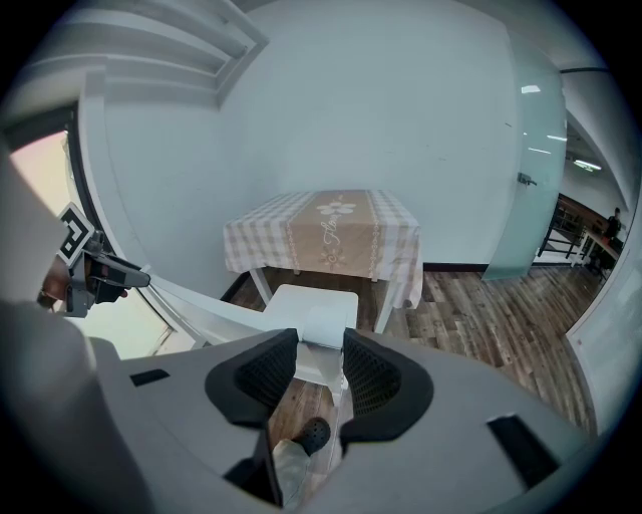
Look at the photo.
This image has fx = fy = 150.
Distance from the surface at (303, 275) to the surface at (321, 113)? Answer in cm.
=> 129.7 centimeters.
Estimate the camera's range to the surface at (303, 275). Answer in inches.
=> 55.2 inches.
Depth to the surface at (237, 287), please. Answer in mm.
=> 1276 millimeters.
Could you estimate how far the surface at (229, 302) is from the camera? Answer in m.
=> 1.172 meters.
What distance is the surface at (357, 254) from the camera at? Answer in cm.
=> 54.2 centimeters.
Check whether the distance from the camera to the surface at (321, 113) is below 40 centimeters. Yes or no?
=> No.
